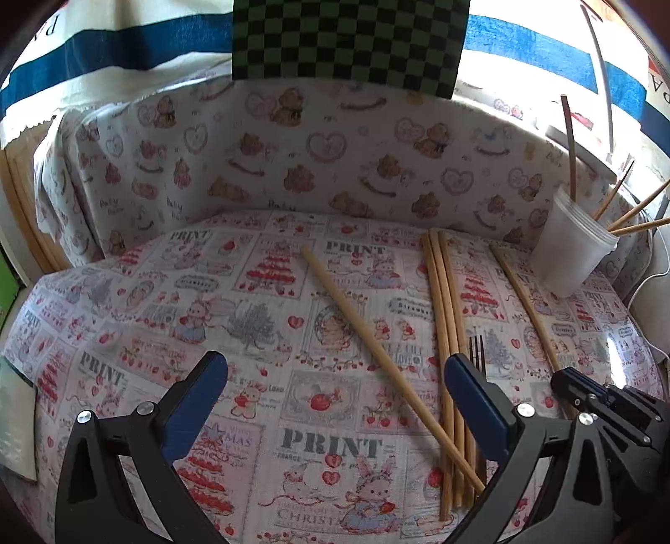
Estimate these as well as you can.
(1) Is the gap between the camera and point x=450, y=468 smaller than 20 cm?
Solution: yep
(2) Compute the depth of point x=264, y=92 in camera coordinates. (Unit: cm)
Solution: 17.1 cm
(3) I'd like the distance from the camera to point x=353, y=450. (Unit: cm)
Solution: 11.6 cm
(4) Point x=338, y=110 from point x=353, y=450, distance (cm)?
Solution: 24.3 cm
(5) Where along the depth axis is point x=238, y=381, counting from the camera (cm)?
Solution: 13.8 cm
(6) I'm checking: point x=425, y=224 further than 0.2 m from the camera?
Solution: yep
